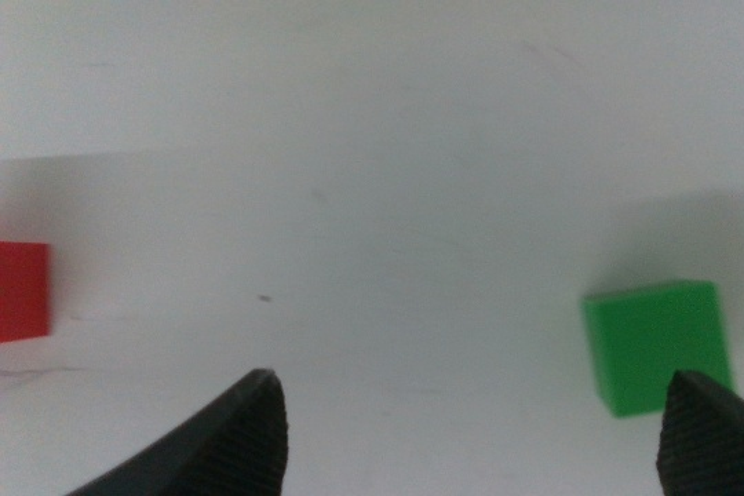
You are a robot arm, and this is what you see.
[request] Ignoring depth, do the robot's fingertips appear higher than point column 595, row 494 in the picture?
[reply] Yes
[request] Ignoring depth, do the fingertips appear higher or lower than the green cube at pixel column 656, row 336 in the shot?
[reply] Lower
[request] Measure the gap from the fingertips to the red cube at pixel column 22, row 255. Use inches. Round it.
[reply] 12 in
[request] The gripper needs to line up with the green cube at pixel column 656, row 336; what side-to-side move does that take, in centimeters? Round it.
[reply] Right 8 cm
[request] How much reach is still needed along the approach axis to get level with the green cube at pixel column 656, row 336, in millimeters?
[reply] 132 mm
